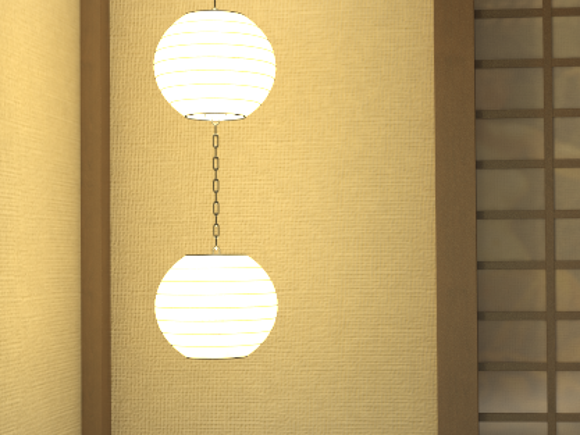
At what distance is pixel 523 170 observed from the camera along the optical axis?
4.35 m

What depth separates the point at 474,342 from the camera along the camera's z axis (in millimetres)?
4181

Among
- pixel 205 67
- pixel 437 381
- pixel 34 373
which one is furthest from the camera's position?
pixel 437 381

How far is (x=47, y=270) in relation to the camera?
405 centimetres

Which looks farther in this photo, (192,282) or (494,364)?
(494,364)

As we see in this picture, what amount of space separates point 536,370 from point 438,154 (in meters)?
0.84

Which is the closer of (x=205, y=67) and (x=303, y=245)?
(x=205, y=67)

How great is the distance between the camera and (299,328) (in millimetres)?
4330

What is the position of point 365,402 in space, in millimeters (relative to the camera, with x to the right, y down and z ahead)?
(262, 645, 4284)

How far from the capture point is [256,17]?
4395 millimetres

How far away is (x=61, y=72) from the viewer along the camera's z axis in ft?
13.8

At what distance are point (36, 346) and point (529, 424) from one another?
5.62ft

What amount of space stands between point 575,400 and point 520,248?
57cm

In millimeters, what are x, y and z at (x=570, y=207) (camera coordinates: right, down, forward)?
(997, -35, 4320)

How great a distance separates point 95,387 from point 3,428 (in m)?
0.69

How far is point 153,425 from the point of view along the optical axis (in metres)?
4.40

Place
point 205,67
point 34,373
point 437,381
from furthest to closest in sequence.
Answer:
point 437,381
point 34,373
point 205,67

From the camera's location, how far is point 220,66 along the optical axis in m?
3.54

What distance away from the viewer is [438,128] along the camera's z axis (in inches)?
166

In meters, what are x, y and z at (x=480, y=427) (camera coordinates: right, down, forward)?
(0.68, 0.75, 4.35)

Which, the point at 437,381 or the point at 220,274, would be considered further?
the point at 437,381

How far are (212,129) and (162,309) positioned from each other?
39.2 inches

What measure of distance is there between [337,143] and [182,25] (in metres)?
0.91
